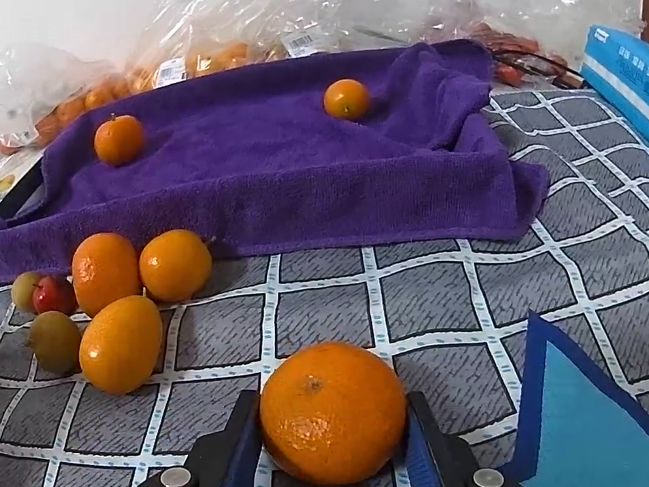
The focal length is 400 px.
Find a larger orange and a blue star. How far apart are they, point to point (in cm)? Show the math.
Larger orange: at (333, 412), depth ≈ 9.8 cm
Blue star: at (617, 482), depth ≈ 9.2 cm
Gap across the image ≈ 9.3 cm
Depth gap = 9.8 - 9.2 = 0.6 cm
Straight-line distance = sqrt(gap across the image^2 + depth gap^2) = sqrt(9.3^2 + 0.6^2) = 9.3 cm
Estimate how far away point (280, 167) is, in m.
0.229
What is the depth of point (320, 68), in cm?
29.9
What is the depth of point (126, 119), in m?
0.263
